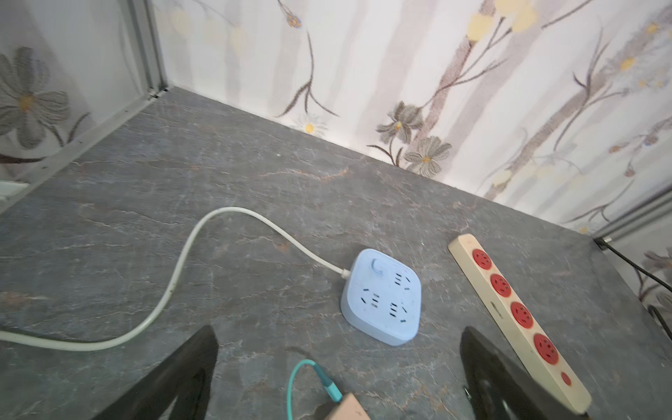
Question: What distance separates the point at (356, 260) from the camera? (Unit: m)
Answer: I'd estimate 0.307 m.

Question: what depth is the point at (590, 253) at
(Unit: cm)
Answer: 59.7 cm.

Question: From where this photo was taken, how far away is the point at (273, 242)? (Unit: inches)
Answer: I'd say 12.4 in.

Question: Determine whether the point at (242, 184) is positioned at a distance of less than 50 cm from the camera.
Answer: yes

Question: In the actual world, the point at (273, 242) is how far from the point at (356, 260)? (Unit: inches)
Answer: Straight line: 4.5 in.

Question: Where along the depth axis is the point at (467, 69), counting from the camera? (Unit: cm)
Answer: 44.0 cm from the camera.

